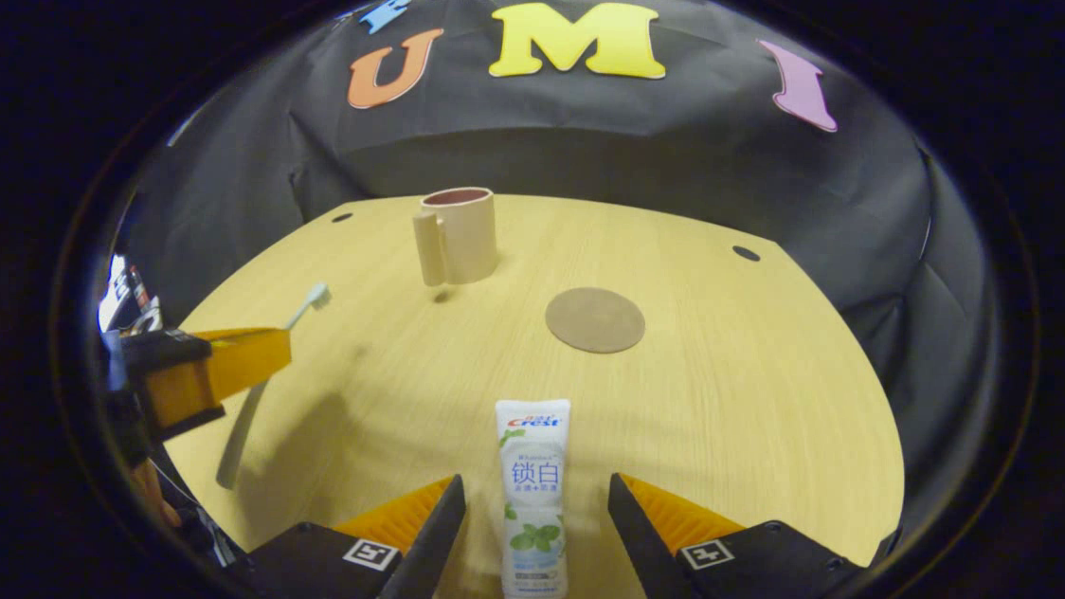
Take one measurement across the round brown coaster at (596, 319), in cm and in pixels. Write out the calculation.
Real size ≈ 9.3 cm
Edge pixels: (546, 308), (644, 332)
Size in pixels = sqrt((644 - 546)^2 + (332 - 308)^2) = 101 px
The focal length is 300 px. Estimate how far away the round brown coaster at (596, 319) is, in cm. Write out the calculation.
Distance = focal length * real size / size in pixels = 300 * 9.3 / 101 = 27.6 cm
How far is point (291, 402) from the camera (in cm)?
18.9
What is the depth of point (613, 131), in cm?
42.0
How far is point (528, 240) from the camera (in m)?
0.393
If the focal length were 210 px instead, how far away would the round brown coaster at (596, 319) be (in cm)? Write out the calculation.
Distance = focal length * real size / size in pixels = 210 * 9.3 / 101 = 19.3 cm
